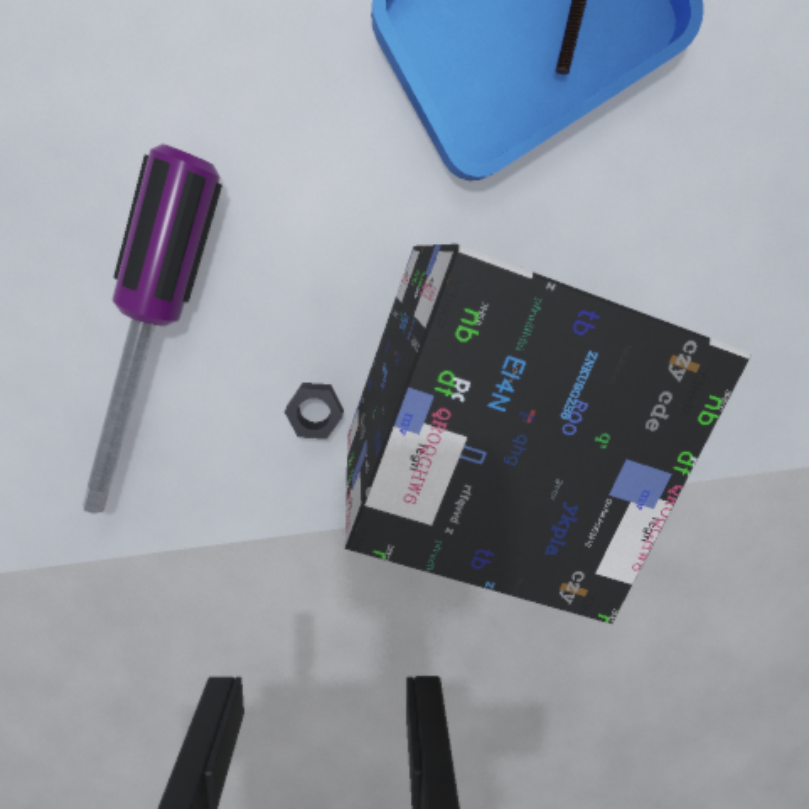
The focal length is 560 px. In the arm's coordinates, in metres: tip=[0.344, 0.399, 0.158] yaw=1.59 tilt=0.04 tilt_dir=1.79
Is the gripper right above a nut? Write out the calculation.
Nut: pixel (307, 425)
Where the gripper would land: (338, 469)
Offset right in the picture ≈ -0.012 m
Offset up in the picture ≈ 0.021 m
Picture right, in the arm's axes = (cos(yaw), sin(yaw)) = (cos(1.59), sin(1.59)) = (-0.019, 1.000)
Picture up, in the arm's axes = (-sin(yaw), cos(yaw)) = (-1.000, -0.019)
Move = offset right × picture right + offset up × picture up = -0.012 × (-0.019, 1.000) + 0.021 × (-1.000, -0.019) = (-0.021, -0.012) m
Goal = tip + move = (0.344, 0.399) + (-0.021, -0.012) = (0.323, 0.387) m
Distance to move = √((-0.021)² + (-0.012)²) = 0.024 m
Lined up (within 0.02 m)? 0.024 ≥ 0.02, so no
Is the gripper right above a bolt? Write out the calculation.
Bolt: pixel (570, 36)
Where the gripper would land: (338, 469)
Offset right in the picture ≈ 0.078 m
Offset up in the picture ≈ 0.154 m
Picture right, in the arm's axes = (cos(yaw), sin(yaw)) = (cos(1.59), sin(1.59)) = (-0.019, 1.000)
Picture up, in the arm's axes = (-sin(yaw), cos(yaw)) = (-1.000, -0.019)
Move = offset right × picture right + offset up × picture up = 0.078 × (-0.019, 1.000) + 0.154 × (-1.000, -0.019) = (-0.155, 0.075) m
Goal = tip + move = (0.344, 0.399) + (-0.155, 0.075) = (0.189, 0.474) m
Distance to move = √((-0.155)² + 0.075²) = 0.172 m
Lined up (within 0.02 m)? 0.172 ≥ 0.02, so no
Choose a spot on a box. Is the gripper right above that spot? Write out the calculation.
Box: pixel (526, 432)
Where the gripper would land: (338, 469)
Offset right in the picture ≈ 0.047 m
Offset up in the picture ≈ 0.045 m
Picture right, in the arm's axes = (cos(yaw), sin(yaw)) = (cos(1.59), sin(1.59)) = (-0.019, 1.000)
Picture up, in the arm's axes = (-sin(yaw), cos(yaw)) = (-1.000, -0.019)
Move = offset right × picture right + offset up × picture up = 0.047 × (-0.019, 1.000) + 0.045 × (-1.000, -0.019) = (-0.046, 0.046) m
Goal = tip + move = (0.344, 0.399) + (-0.046, 0.046) = (0.298, 0.445) m
Distance to move = √((-0.046)² + 0.046²) = 0.065 m
Lined up (within 0.02 m)? 0.065 ≥ 0.02, so no
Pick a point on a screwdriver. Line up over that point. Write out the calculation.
Screwdriver: pixel (152, 282)
Where the gripper would land: (338, 469)
Offset right in the picture ≈ -0.059 m
Offset up in the picture ≈ 0.076 m
Picture right, in the arm's axes = (cos(yaw), sin(yaw)) = (cos(1.59), sin(1.59)) = (-0.019, 1.000)
Picture up, in the arm's axes = (-sin(yaw), cos(yaw)) = (-1.000, -0.019)
Move = offset right × picture right + offset up × picture up = -0.059 × (-0.019, 1.000) + 0.076 × (-1.000, -0.019) = (-0.075, -0.060) m
Goal = tip + move = (0.344, 0.399) + (-0.075, -0.060) = (0.269, 0.339) m
Distance to move = √((-0.075)² + (-0.060)²) = 0.096 m
Lined up to begin with (within 0.02 m)? 0.096 ≥ 0.02, so no
